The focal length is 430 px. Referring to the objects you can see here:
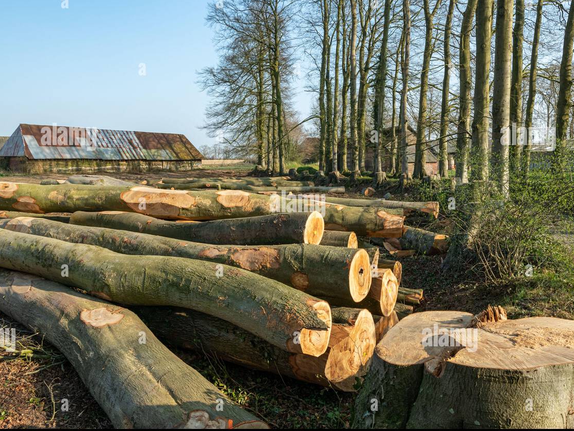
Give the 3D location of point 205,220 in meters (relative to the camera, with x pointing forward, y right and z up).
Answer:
(7.16, -1.35, -0.08)

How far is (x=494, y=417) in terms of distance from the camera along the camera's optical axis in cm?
238

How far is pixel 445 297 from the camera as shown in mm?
5989

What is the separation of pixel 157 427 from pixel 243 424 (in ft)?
2.05

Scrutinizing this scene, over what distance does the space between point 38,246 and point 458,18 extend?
16452mm

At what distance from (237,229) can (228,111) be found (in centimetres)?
2401

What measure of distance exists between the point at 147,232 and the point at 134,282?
221 centimetres

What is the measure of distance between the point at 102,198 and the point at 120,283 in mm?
3365

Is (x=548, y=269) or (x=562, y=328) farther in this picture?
(x=548, y=269)

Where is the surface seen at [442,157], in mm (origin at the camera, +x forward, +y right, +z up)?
(15691, 5683, 2129)

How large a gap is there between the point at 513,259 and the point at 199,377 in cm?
438

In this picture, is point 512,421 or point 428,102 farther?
point 428,102

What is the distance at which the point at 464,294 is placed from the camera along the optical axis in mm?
5787

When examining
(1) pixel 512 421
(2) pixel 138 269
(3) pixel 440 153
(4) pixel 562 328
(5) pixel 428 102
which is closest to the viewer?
(1) pixel 512 421

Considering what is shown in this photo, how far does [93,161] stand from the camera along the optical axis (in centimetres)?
3294

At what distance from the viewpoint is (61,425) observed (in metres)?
3.49

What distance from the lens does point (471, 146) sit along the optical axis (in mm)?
7756

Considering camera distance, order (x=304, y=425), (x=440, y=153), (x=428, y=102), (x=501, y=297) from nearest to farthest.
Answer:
(x=304, y=425) → (x=501, y=297) → (x=440, y=153) → (x=428, y=102)

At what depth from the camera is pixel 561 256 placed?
5447 mm

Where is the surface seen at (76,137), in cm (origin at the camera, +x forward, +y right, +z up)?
(3382, -1621, 599)

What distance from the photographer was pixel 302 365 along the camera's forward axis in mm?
3981

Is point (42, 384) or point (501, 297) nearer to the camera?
point (42, 384)

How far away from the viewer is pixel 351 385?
4.10 m
